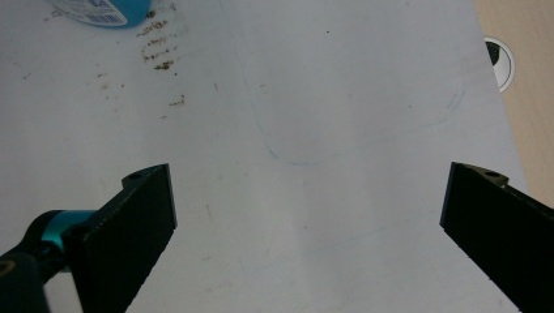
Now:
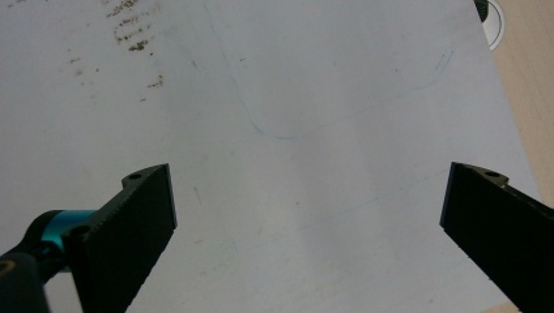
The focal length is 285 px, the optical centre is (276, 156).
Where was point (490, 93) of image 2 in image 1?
[498, 134]
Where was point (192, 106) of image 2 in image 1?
[211, 126]
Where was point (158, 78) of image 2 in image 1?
[180, 98]
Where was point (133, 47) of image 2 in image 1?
[159, 66]
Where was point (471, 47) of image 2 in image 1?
[481, 89]
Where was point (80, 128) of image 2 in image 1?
[101, 140]
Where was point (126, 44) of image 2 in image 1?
[152, 63]
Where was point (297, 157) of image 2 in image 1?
[308, 182]
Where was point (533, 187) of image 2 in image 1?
hidden
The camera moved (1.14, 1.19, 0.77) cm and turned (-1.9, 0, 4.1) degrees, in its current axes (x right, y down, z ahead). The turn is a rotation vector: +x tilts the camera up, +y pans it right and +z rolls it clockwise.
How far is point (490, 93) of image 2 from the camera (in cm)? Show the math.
Match in image 1: (498, 134)
Lens distortion: small
Corrected for the turn = (498, 134) rotated by (1.9, 0, -4.1) degrees = (496, 109)
Disparity in y = 109 - 93 = 16 px
Pixels from centre = 109 - 156 = -47 px
Depth = (focal length * move down - pixels from centre * move ahead) / disparity = (285 * 1.19 - (-47) * 0.77) / 16 = (339.15 - (-36.19)) / 16 = 375.34 / 16 = 23.5 cm
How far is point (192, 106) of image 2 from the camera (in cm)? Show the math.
Match in image 1: (211, 126)
Lens distortion: small
Corrected for the turn = (211, 126) rotated by (1.9, 0, -4.1) degrees = (208, 121)
Disparity in x = 208 - 192 = 16 px
Pixels from centre = 208 - 276 = -68 px
Depth = (focal length * move right - pixels from centre * move ahead) / disparity = (285 * 1.14 - (-68) * 0.77) / 16 = (324.9 - (-52.36)) / 16 = 377.26 / 16 = 23.6 cm
